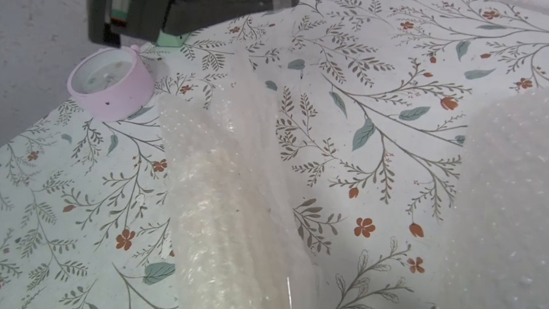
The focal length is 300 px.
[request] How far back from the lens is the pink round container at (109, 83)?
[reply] Around 35 centimeters.
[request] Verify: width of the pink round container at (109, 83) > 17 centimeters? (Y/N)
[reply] N.
